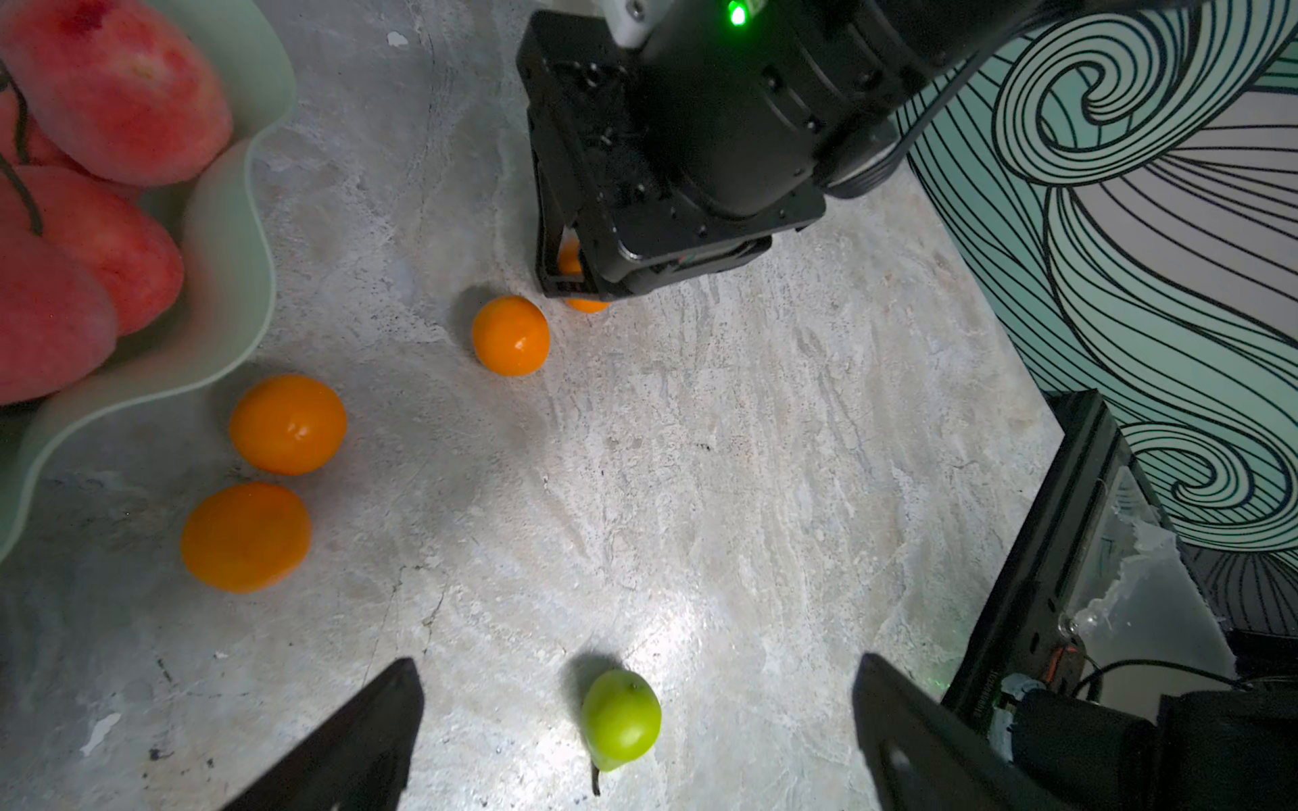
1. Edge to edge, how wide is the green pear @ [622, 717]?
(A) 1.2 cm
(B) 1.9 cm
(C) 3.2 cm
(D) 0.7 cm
C
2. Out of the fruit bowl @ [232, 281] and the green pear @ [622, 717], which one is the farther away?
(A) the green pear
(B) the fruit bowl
A
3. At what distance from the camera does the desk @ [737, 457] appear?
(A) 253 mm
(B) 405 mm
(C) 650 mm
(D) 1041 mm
A
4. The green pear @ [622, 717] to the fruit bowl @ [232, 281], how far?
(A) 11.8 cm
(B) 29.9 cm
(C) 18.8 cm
C
